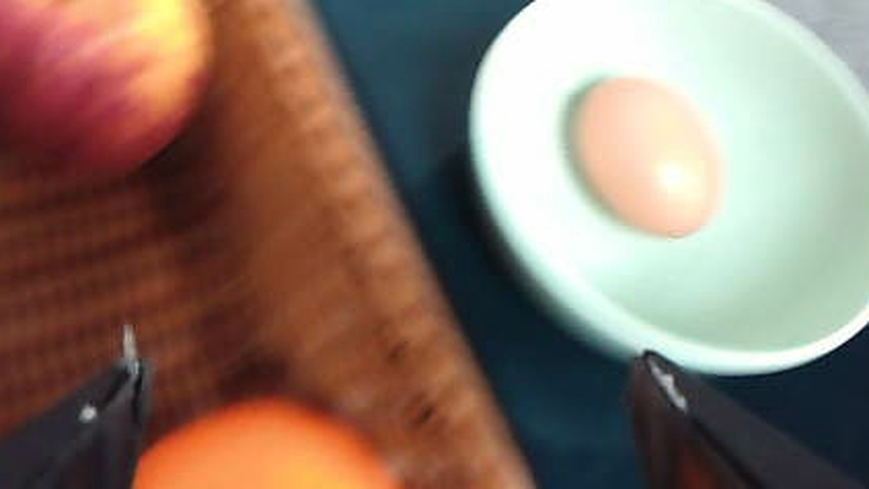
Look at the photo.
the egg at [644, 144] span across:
0.061 m
